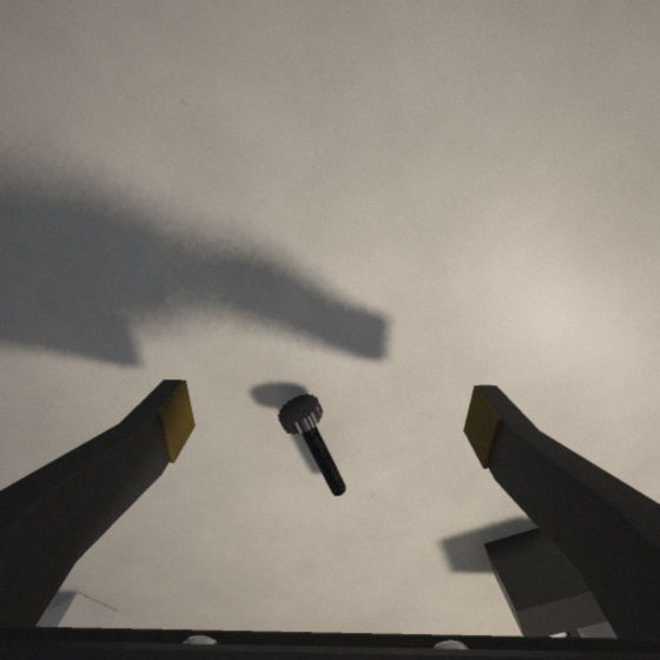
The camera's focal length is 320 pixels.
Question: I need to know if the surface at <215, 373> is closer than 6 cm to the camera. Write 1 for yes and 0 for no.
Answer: 0

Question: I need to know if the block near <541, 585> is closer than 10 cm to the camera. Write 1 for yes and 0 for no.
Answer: 0

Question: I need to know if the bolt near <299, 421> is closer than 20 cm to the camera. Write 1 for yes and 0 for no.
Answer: 1

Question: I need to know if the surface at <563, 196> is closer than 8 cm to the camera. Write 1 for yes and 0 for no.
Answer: 0

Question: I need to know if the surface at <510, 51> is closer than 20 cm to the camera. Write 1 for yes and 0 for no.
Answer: 1

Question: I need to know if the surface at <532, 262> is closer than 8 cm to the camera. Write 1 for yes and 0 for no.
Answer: 0

